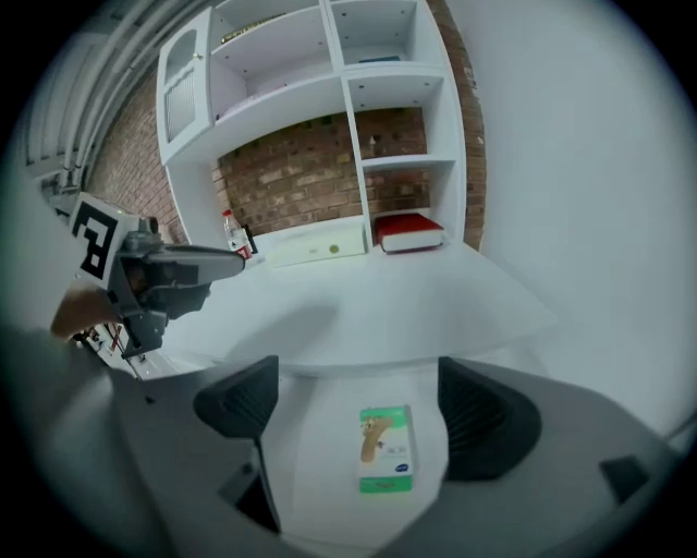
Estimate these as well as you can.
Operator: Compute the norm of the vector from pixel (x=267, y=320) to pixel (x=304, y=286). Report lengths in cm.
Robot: 12.3 cm
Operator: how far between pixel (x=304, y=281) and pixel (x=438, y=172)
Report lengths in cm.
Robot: 55.4 cm
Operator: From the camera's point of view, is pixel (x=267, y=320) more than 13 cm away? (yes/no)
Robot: yes
